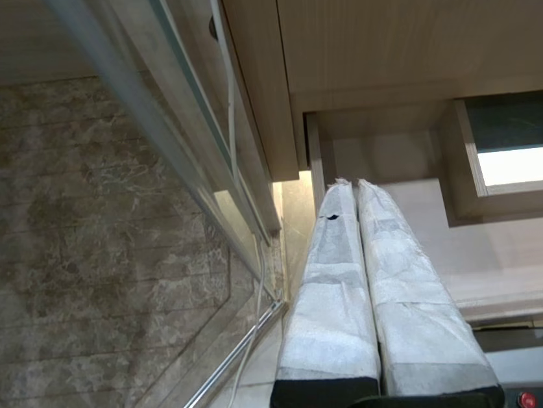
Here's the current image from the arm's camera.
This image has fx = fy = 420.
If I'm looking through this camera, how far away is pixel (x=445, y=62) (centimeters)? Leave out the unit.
57.1
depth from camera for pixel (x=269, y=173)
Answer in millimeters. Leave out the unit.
831
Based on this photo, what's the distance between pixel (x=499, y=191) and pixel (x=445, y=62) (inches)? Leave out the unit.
9.3
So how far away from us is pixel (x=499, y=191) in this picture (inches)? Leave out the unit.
25.6
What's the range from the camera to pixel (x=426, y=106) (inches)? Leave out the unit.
28.8
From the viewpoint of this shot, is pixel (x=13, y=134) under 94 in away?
Yes
